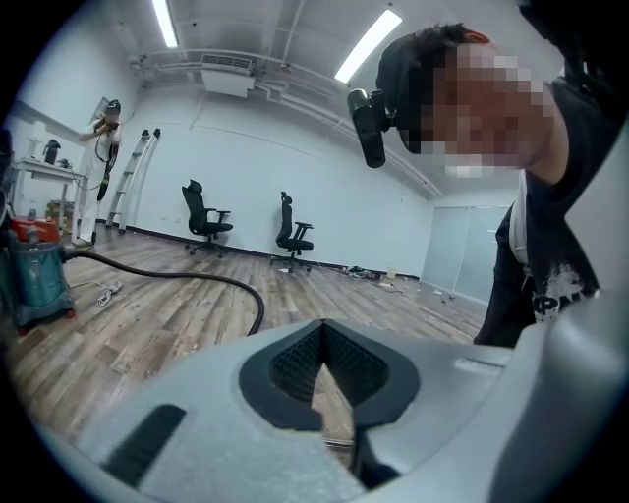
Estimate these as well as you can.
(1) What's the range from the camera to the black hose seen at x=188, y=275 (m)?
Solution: Around 1.039 m.
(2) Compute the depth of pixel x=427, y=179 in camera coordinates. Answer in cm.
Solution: Estimated at 313.8 cm.
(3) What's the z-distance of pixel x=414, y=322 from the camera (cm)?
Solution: That's 116.6 cm.
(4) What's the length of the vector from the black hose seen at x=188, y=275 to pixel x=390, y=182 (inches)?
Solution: Estimated: 165.8 in.
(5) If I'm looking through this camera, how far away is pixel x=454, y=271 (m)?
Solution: Roughly 3.109 m from the viewpoint.
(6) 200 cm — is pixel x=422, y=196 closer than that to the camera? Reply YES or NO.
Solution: NO.
